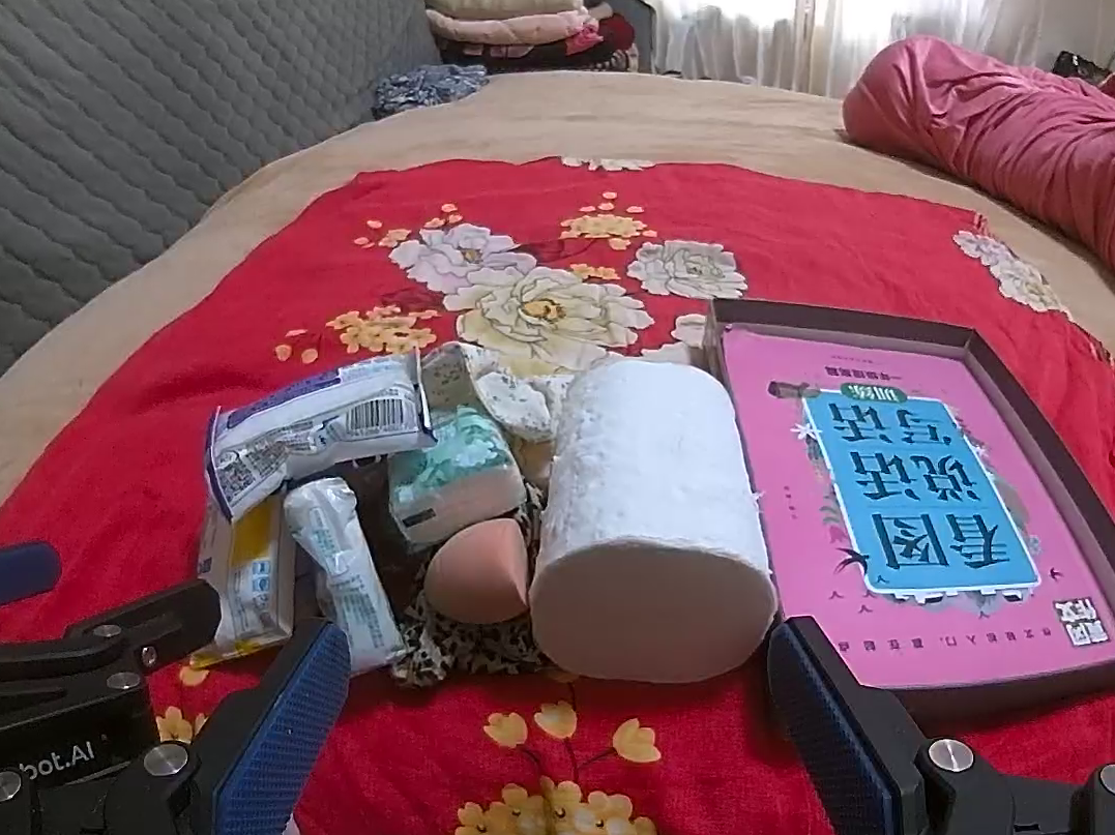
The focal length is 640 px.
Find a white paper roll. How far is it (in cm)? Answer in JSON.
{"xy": [652, 574], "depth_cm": 21.8}
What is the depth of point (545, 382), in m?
0.315
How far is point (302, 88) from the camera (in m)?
1.044
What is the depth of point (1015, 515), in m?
0.312
